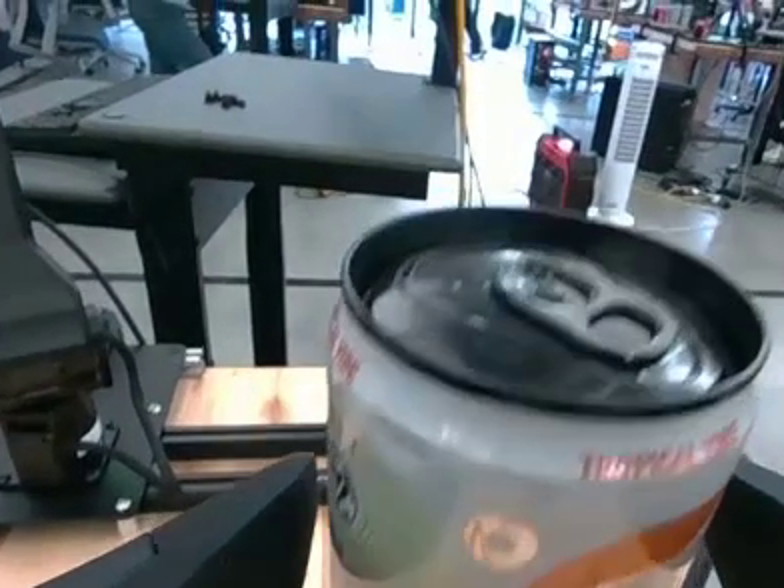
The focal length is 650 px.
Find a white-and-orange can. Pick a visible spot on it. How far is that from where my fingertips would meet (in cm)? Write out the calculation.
Where the fingertips would meet: at (514, 475), depth ≈ 10.9 cm
White-and-orange can: at (541, 461), depth ≈ 6.7 cm
Forward = object depth - fingertip depth = 6.7 - 10.9 = -4.2 cm
Right of the fingertips ≈ -0.1 cm
Down from the fingertips ≈ -0.9 cm
Total distance = sqrt(forward^2 + right^2 + down^2) = sqrt((-4.2)^2 + (-0.1)^2 + (-0.9)^2) = 4.3 cm
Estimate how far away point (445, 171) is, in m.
0.773
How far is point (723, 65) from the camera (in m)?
4.496
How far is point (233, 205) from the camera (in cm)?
100.7
